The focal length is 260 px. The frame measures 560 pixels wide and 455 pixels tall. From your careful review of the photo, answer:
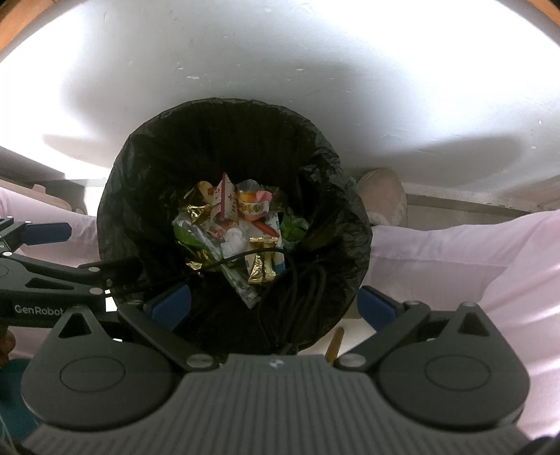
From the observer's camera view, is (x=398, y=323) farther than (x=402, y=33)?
No

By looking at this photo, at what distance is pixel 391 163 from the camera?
38.2 centimetres

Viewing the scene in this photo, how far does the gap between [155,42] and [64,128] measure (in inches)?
11.60

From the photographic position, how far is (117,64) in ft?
0.623

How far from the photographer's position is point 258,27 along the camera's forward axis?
0.160 metres

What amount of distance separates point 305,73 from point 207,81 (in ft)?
0.329

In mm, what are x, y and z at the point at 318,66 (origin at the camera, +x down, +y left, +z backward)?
(-140, -37, -201)

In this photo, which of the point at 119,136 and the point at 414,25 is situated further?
the point at 119,136

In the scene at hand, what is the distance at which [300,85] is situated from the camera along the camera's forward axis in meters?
0.233

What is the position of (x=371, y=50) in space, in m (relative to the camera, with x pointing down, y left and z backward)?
(-0.141, -0.077, -0.169)

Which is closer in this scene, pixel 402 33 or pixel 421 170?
pixel 402 33

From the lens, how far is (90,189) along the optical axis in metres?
0.646

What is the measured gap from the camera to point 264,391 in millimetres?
44

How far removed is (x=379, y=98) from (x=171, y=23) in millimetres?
211

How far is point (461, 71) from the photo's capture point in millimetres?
159

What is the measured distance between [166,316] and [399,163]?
39.4cm

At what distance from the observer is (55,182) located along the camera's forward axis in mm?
642
